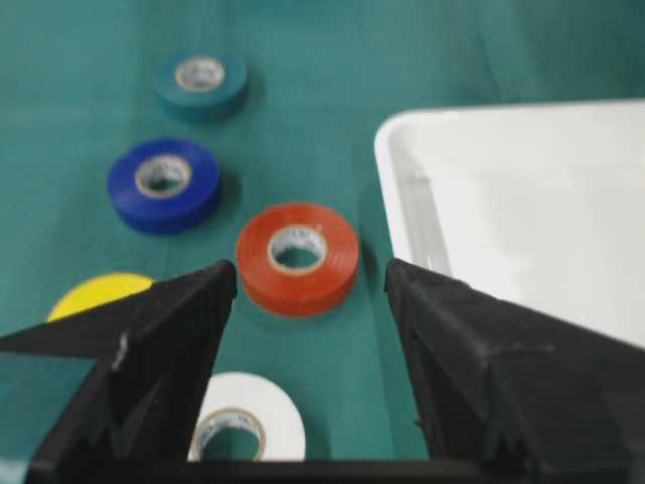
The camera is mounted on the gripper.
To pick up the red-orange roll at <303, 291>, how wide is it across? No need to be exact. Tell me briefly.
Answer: To grasp the red-orange roll at <303, 291>, the gripper must open about 71 millimetres.
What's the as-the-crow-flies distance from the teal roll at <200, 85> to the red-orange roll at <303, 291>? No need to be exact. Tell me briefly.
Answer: Straight-line distance, the teal roll at <200, 85> to the red-orange roll at <303, 291>: 214 millimetres.
